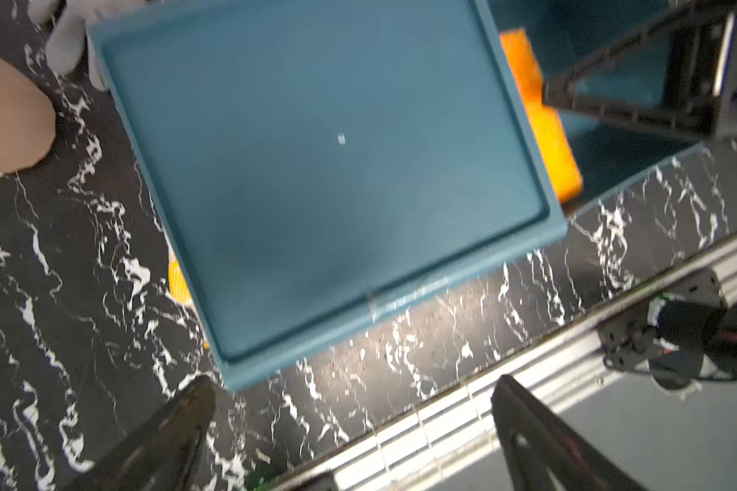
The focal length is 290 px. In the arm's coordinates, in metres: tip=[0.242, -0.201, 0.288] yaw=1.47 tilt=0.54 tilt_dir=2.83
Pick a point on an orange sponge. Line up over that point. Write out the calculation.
Orange sponge: pixel (545, 123)
Going straight down, the gripper lands at: (343, 338)
Error right in the picture ≈ 0.141 m
Error up in the picture ≈ 0.123 m
Picture right, in the arm's axes = (cos(yaw), sin(yaw)) = (cos(1.47), sin(1.47)) = (0.101, 0.995)
Picture up, in the arm's axes = (-sin(yaw), cos(yaw)) = (-0.995, 0.101)
Move = error right · picture right + error up · picture up = 0.141 · (0.101, 0.995) + 0.123 · (-0.995, 0.101) = (-0.108, 0.153) m
New position = tip + move = (0.242, -0.201) + (-0.108, 0.153) = (0.134, -0.048) m
Distance to move = √((-0.108)² + 0.153²) = 0.187 m
Already lined up (within 0.02 m)? 0.187 ≥ 0.02, so no
